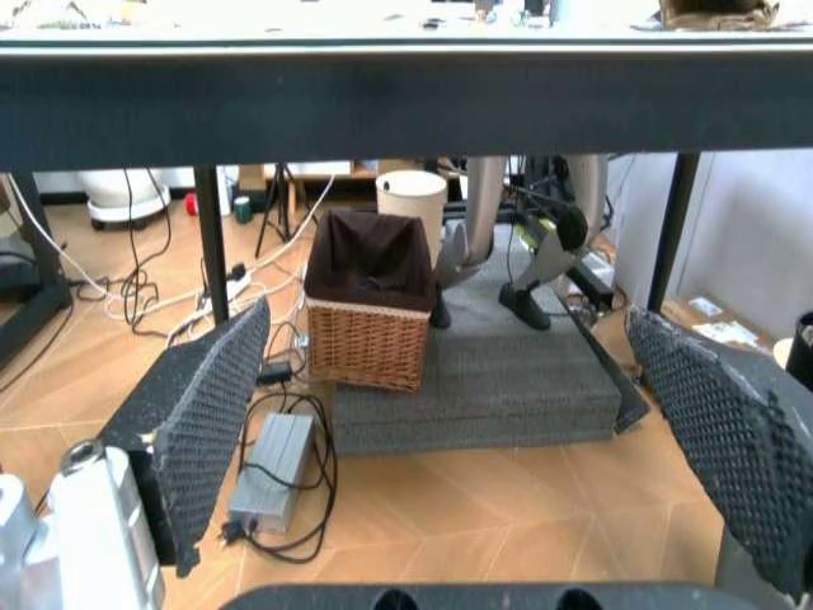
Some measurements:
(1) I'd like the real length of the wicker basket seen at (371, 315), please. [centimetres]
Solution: 29.0 cm
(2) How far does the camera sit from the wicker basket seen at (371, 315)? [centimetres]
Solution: 99.6 cm
